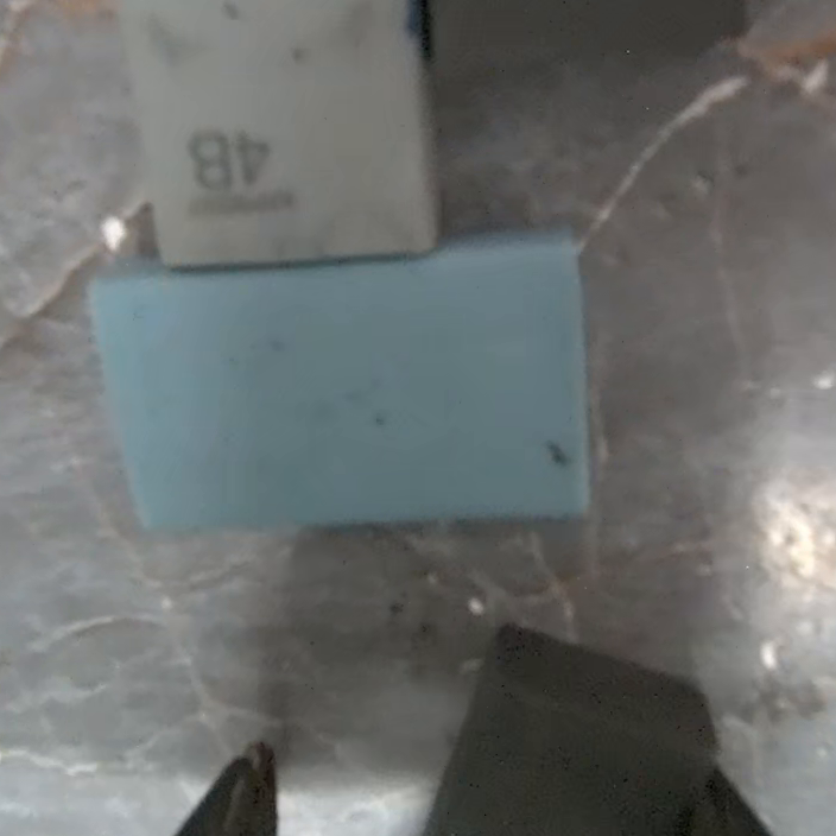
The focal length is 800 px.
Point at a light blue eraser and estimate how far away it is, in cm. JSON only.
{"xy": [322, 393], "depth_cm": 7.6}
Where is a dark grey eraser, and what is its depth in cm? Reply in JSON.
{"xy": [582, 754], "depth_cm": 8.6}
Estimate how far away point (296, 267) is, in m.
0.073
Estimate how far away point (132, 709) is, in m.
0.100
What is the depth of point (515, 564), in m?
0.090
